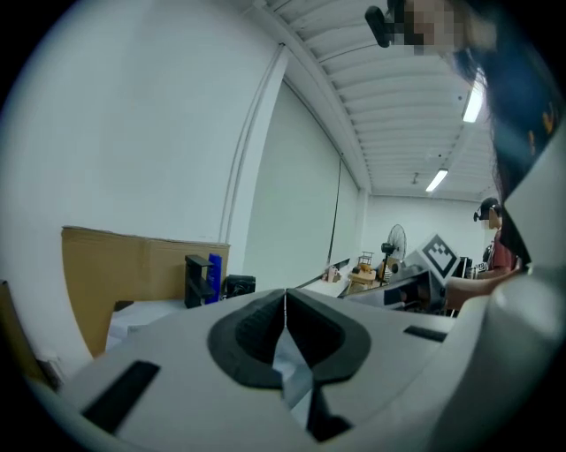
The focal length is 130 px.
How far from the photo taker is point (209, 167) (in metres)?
0.45

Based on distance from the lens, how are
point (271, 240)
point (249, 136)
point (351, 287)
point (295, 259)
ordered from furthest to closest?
1. point (351, 287)
2. point (295, 259)
3. point (271, 240)
4. point (249, 136)

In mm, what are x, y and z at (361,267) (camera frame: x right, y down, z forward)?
(1692, 947, 2618)

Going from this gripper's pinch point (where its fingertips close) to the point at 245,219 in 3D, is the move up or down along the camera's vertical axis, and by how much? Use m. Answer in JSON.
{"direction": "up", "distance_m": 0.078}

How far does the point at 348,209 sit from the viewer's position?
2.67 m

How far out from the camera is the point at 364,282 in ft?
6.99

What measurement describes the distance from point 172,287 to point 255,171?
572 millimetres

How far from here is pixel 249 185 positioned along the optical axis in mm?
577

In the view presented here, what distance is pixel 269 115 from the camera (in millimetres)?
608

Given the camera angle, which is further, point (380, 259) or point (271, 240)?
point (380, 259)

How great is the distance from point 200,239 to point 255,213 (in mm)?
463

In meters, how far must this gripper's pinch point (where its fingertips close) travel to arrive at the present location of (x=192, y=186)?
0.49

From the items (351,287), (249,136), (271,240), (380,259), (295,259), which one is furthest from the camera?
(380,259)

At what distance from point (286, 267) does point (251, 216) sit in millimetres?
609

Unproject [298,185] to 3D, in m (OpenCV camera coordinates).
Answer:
(0.135, -0.370, 1.221)

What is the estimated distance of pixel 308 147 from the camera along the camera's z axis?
129.2 cm

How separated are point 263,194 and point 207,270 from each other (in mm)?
650

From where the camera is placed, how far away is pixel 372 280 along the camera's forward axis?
2.06m

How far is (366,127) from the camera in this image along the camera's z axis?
1643 mm

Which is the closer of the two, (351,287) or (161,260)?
(161,260)

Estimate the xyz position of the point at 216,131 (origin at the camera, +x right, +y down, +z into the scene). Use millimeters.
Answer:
(-278, -383, 448)

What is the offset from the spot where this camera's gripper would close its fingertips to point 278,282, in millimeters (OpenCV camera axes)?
(-61, 470, 1032)

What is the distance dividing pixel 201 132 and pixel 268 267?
0.94 m

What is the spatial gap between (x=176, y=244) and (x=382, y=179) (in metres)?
4.33

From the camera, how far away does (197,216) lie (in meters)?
0.44

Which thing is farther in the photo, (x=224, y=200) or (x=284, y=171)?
(x=284, y=171)

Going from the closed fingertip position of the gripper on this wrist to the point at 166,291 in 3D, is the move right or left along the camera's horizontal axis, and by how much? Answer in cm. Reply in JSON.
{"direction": "left", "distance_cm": 39.7}
